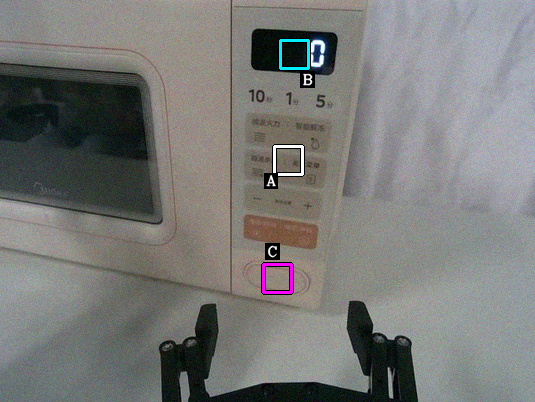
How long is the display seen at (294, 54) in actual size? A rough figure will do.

The physical length of the display seen at (294, 54) comes to roughly 0.05 m.

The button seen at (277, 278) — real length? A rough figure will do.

At its longest, the button seen at (277, 278) measures roughly 0.06 m.

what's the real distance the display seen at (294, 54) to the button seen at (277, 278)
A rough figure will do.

The display seen at (294, 54) and the button seen at (277, 278) sit about 0.17 m from each other.

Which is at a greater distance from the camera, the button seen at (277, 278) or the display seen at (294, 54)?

For the button seen at (277, 278) versus the display seen at (294, 54), the deeper object is the button.

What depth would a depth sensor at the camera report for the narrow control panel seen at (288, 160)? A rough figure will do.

The distance between the lens and the narrow control panel seen at (288, 160) is 0.23 m.

